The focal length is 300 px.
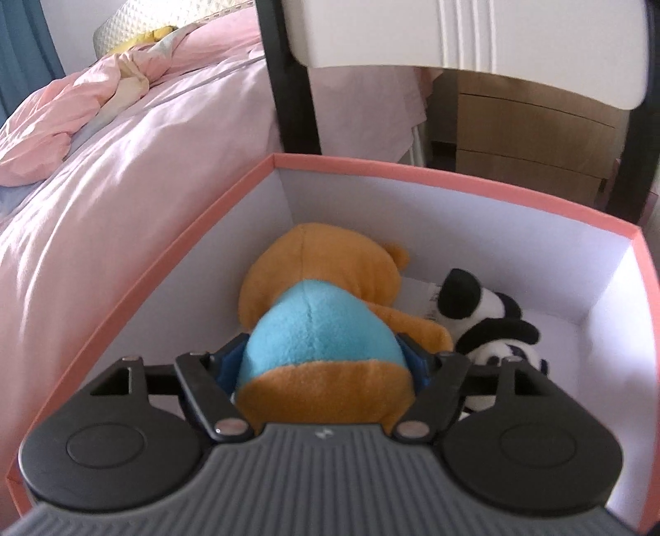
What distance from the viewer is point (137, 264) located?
0.17 meters

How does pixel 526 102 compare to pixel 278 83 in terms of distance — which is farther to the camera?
pixel 526 102

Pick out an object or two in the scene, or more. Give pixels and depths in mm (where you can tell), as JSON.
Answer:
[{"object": "panda toy", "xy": [487, 318], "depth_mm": 188}, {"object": "brown bear", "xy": [326, 305]}, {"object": "pink box", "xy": [454, 177], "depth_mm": 185}]

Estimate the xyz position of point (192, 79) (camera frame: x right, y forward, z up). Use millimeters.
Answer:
(-184, 352, 266)

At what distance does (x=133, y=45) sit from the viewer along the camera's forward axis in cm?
91.1

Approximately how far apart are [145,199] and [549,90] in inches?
27.83

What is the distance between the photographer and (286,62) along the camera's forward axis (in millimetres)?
221

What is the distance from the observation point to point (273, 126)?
10.17 inches

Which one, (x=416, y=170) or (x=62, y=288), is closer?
(x=62, y=288)

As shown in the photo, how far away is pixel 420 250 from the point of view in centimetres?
24.6

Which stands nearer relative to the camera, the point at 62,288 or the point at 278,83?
the point at 62,288

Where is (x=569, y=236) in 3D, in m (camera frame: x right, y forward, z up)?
(0.169, 0.159, 0.020)

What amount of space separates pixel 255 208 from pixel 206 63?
64.4cm

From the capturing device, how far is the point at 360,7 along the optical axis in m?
0.17

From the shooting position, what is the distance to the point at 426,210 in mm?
215

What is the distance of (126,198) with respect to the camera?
17.5cm

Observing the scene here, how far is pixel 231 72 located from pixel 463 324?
363mm

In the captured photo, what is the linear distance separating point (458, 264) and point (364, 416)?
0.18 m
